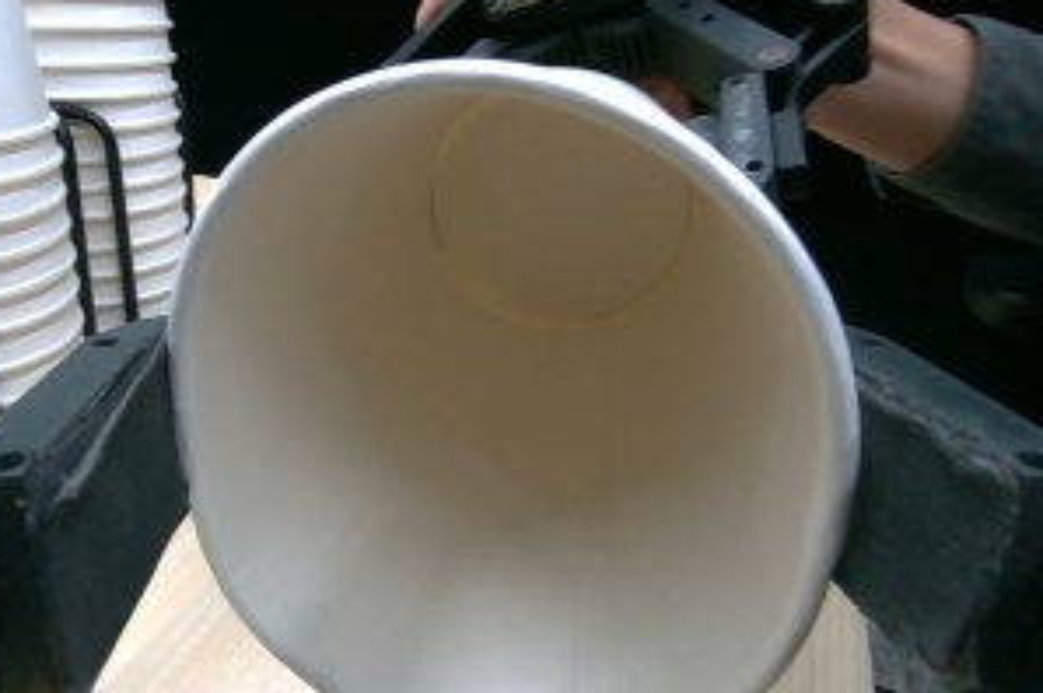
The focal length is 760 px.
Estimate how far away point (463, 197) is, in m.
0.155
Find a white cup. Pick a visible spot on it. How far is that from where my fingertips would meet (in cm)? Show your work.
Where the fingertips would meet: pixel (477, 351), depth ~ 11.4 cm
White cup: pixel (523, 477), depth ~ 13.0 cm
Forward = object depth - fingertip depth = 13.0 - 11.4 = 1.6 cm
Right of the fingertips ~ 0.9 cm
Down from the fingertips ~ 2.3 cm
Total distance = sqrt(forward**2 + right**2 + down**2) = sqrt(1.6**2 + 0.9**2 + 2.3**2) = 2.9 cm
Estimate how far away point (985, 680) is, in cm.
6.5
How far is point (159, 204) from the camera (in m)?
0.376
